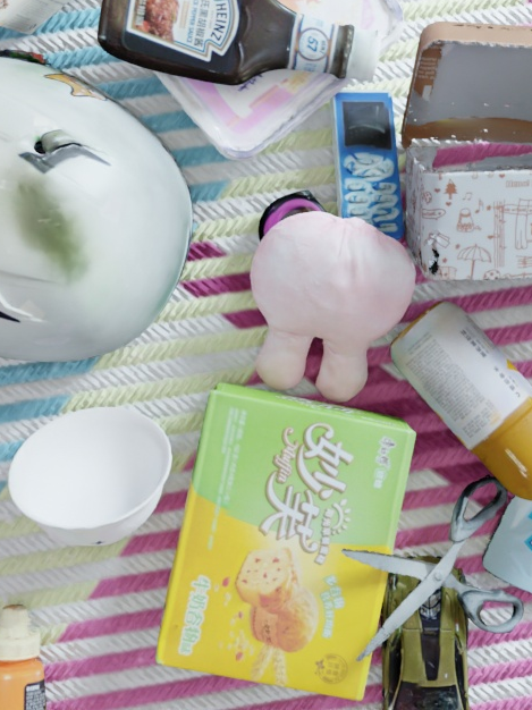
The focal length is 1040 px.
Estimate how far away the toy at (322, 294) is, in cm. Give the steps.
Opposite edges: (334, 215), (334, 402)
True size ≈ 13.9 cm
Size in the image = 402 - 215 = 187 px
Distance = focal length * true size / size in the image = 1040 * 13.9 / 187 = 77.3 cm
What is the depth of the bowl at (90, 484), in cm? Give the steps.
Opposite edges: (7, 474), (170, 474)
True size ≈ 12.1 cm
Size in the image = 170 - 7 = 163 px
Distance = focal length * true size / size in the image = 1040 * 12.1 / 163 = 77.2 cm
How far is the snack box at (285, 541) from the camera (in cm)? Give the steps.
Opposite edges: (314, 400), (257, 682)
True size ≈ 21.7 cm
Size in the image = sqrt((314 - 257)^2 + (682 - 400)^2) = 288 px
Distance = focal length * true size / size in the image = 1040 * 21.7 / 288 = 78.4 cm
